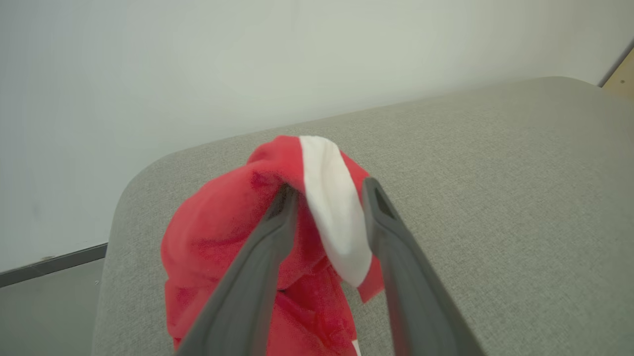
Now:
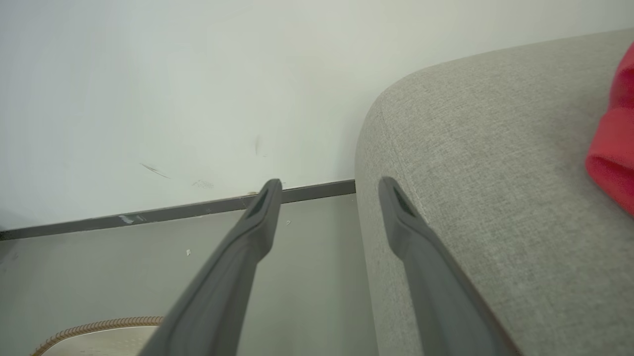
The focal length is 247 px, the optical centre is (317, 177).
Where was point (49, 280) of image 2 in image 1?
out of view
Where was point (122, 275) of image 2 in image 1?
out of view
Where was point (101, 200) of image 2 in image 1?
out of view
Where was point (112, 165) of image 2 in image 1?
out of view
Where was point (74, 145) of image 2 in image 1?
out of view
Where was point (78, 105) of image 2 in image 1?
out of view
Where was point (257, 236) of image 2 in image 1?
on the gripper
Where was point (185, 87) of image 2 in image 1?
out of view
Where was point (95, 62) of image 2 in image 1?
out of view
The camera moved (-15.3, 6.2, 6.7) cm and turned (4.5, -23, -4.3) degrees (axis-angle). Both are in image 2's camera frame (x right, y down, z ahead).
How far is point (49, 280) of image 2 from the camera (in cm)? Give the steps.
Same point in image 1: out of view, so can't triangulate
Depth ≈ 59.9 cm
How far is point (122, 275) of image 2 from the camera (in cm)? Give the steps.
Same point in image 1: out of view, so can't triangulate
Depth ≈ 56.4 cm
